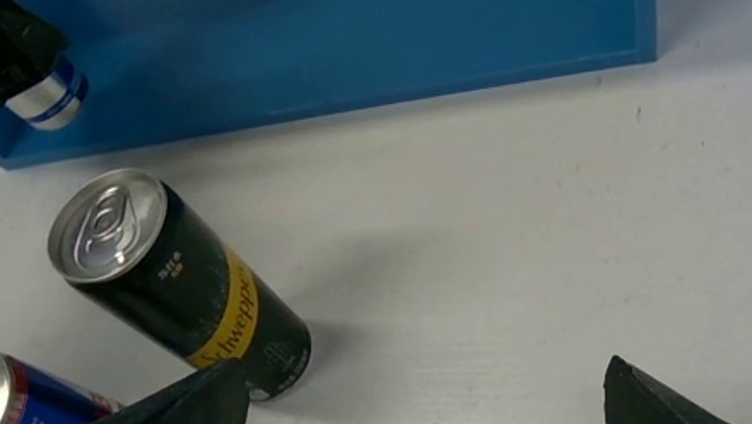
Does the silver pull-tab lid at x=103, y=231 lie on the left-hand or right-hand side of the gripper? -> Left.
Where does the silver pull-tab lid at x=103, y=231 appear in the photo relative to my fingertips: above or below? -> Above.
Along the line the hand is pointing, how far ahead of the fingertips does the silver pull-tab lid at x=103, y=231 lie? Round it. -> Around 11 centimetres.
